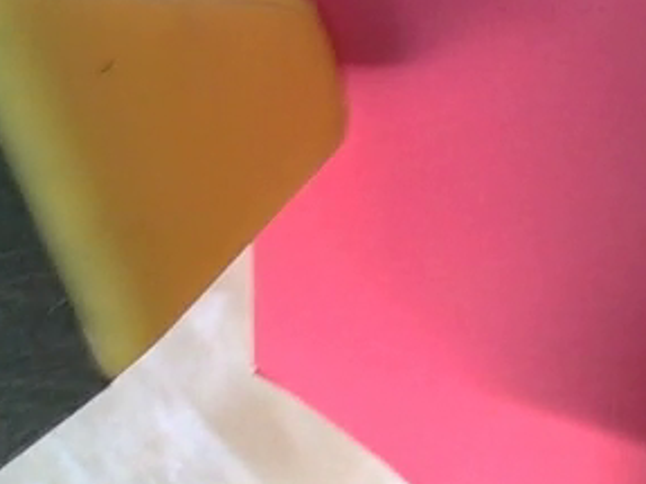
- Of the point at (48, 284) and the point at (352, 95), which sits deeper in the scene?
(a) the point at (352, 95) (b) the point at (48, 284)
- (a)
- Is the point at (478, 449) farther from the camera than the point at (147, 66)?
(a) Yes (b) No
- (a)
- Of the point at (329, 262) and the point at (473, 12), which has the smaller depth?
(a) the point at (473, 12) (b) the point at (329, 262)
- (a)
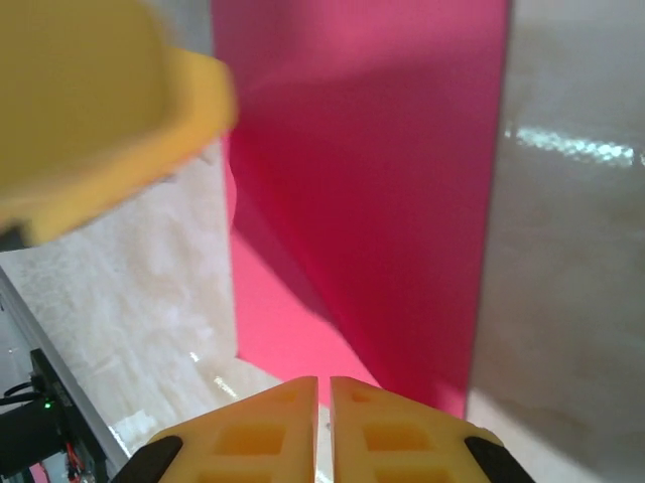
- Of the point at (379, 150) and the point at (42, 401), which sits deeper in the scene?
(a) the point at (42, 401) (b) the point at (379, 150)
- (a)
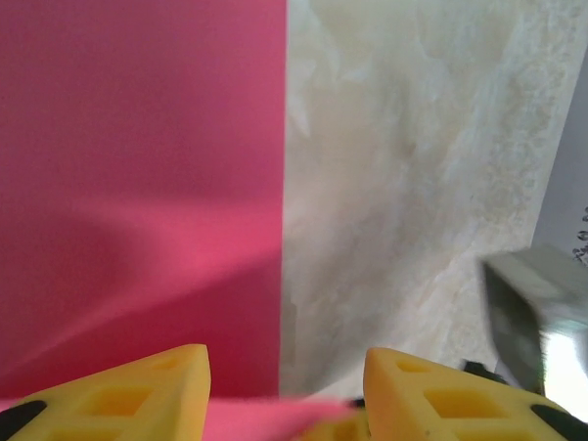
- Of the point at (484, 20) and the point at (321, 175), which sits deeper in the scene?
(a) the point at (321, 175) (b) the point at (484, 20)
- (b)
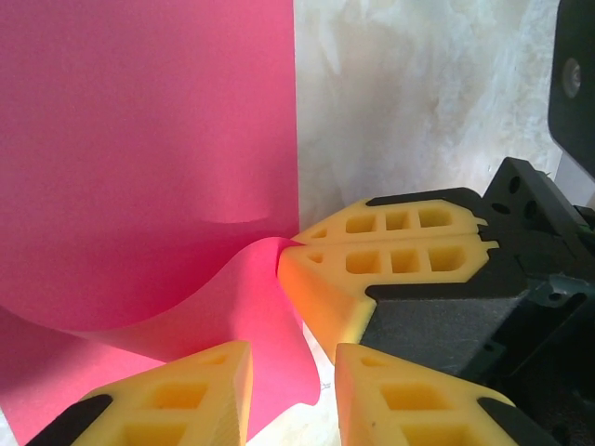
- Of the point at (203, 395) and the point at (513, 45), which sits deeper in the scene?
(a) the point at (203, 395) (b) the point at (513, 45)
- (b)
